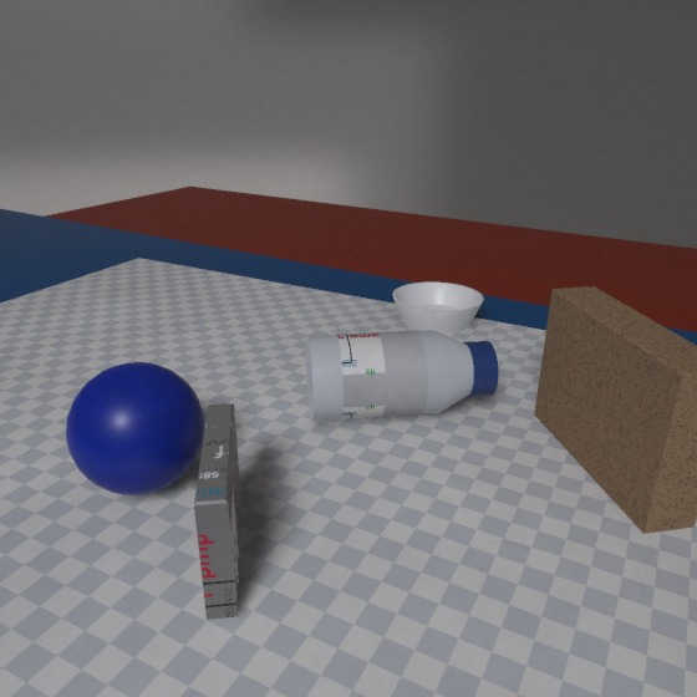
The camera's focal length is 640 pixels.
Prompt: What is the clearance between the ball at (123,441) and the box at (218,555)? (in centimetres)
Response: 1.0

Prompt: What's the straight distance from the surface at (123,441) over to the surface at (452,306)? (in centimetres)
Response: 30.0

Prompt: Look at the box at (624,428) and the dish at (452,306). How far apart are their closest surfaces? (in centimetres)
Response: 11.1

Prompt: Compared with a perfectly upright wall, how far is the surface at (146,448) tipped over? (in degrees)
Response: 12

